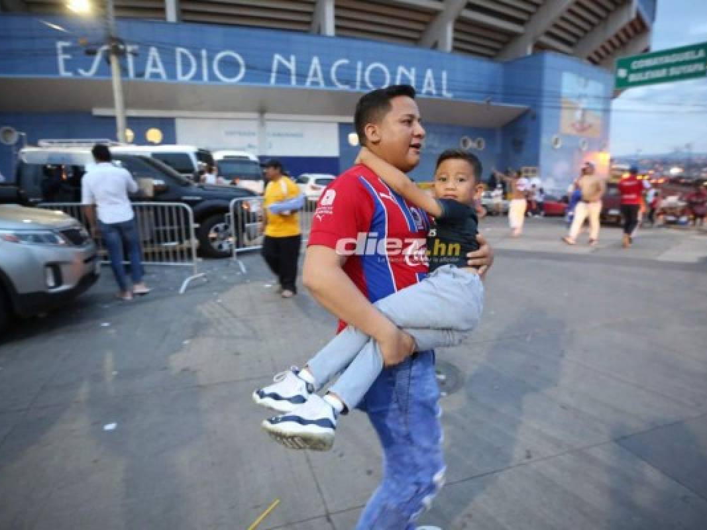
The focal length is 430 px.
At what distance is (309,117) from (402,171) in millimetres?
25350

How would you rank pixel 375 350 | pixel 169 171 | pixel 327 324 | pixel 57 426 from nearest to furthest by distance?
pixel 375 350
pixel 57 426
pixel 327 324
pixel 169 171

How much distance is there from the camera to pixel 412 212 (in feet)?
5.27

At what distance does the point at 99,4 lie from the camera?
14768 millimetres

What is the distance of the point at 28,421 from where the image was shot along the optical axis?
3.11m

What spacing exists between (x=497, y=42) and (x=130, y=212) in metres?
33.0

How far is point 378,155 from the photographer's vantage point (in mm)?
1582

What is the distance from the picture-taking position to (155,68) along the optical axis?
20533mm

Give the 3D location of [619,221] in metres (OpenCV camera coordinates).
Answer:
(10.20, -1.66, 16.41)

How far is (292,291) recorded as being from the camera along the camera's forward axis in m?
6.43

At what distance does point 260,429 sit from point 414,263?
6.42ft

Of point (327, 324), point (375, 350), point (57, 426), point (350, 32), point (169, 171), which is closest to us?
point (375, 350)

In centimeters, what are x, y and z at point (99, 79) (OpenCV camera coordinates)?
(-1146, -840, 1982)

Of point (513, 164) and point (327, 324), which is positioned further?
point (513, 164)

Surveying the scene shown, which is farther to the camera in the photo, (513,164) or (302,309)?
(513,164)

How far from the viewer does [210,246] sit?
889cm

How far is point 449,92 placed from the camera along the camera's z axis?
87.2ft

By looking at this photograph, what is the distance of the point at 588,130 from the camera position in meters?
31.0

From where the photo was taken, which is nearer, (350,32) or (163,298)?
(163,298)

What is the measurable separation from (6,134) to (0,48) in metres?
3.99

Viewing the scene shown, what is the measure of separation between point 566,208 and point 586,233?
25.7ft

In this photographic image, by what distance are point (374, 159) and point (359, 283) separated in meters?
0.45

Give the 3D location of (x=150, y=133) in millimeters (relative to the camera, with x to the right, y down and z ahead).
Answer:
(-10476, -6802, 22633)
